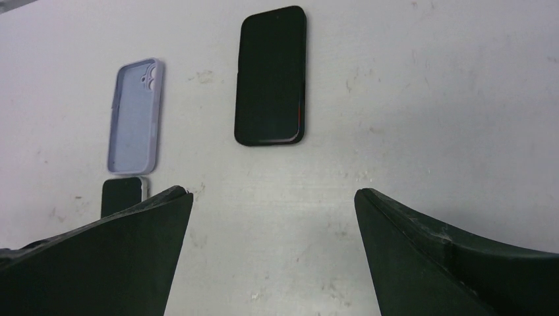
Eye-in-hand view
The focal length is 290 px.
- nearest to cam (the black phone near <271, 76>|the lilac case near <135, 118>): black phone
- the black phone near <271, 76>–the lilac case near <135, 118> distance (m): 0.197
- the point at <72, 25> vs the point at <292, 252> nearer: point at <292, 252>
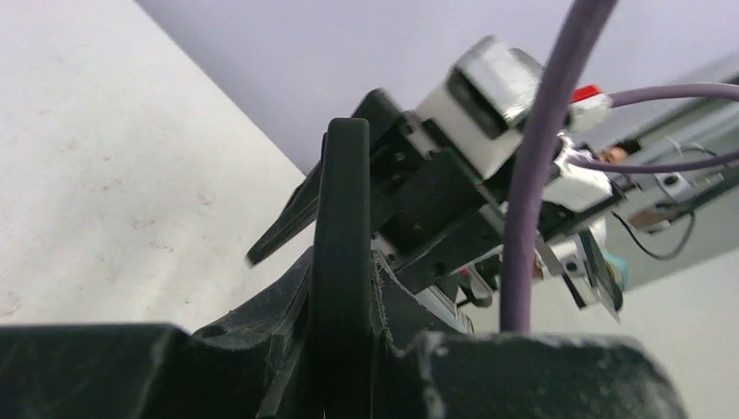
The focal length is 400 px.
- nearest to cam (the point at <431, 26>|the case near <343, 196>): case near <343, 196>
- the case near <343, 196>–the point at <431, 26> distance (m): 0.690
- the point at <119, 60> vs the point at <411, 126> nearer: point at <411, 126>
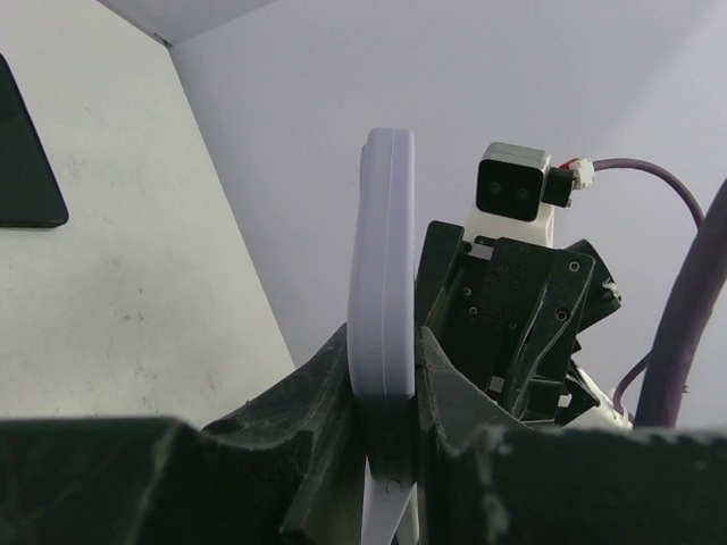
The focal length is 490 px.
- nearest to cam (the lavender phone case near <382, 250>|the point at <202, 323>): lavender phone case near <382, 250>
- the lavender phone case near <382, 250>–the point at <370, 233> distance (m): 0.005
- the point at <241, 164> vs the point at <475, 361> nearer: point at <475, 361>
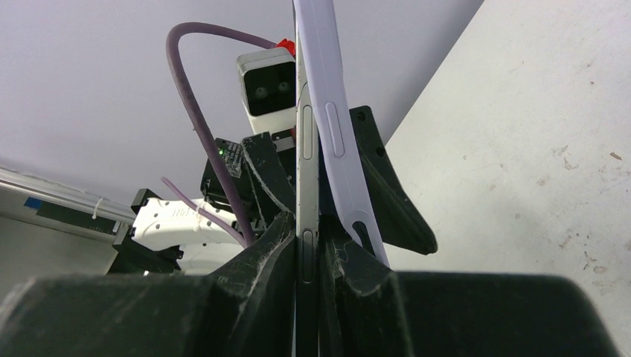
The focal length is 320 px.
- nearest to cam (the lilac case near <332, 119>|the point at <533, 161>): lilac case near <332, 119>
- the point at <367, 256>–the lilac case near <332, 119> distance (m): 0.048
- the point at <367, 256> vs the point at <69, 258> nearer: point at <367, 256>
